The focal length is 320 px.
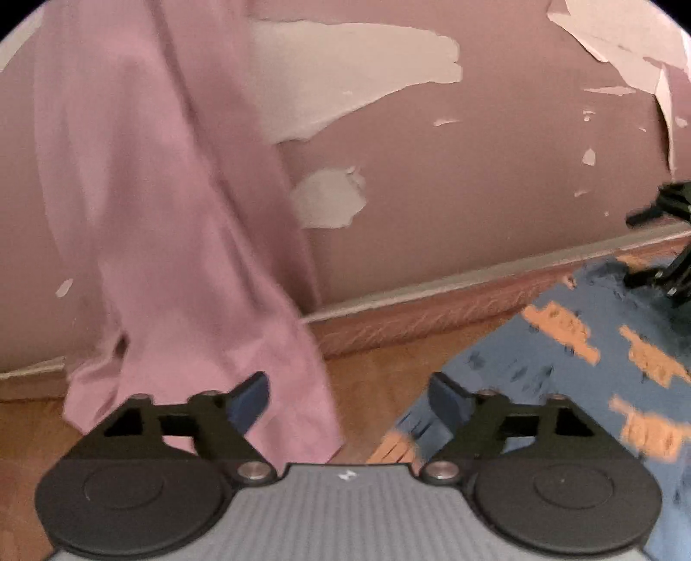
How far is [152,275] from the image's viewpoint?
0.223 m

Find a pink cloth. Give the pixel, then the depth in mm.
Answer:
[182,242], 220 mm

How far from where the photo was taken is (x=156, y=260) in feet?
0.721

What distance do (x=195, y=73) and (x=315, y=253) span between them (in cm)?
22.1

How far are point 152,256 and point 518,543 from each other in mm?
273

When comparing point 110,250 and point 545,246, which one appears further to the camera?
point 545,246

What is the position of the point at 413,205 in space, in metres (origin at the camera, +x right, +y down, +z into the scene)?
(0.071, -0.102, 0.335)

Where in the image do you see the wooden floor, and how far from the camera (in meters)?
(380,389), 0.218 meters

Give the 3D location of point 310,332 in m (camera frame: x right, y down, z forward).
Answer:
(-0.035, 0.031, 0.279)

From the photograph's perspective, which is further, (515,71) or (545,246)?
(545,246)

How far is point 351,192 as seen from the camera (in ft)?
1.042

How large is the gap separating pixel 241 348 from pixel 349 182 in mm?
196

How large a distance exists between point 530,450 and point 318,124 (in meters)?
0.310

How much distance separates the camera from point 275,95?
0.256 metres

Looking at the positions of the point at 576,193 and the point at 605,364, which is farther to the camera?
the point at 576,193

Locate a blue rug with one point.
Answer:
[583,367]

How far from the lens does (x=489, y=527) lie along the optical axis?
0.040 m

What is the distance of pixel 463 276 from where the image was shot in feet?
1.083

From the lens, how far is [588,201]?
0.363 m

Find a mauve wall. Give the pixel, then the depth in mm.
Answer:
[475, 181], 331 mm

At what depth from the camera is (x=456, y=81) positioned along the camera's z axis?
10.63 inches
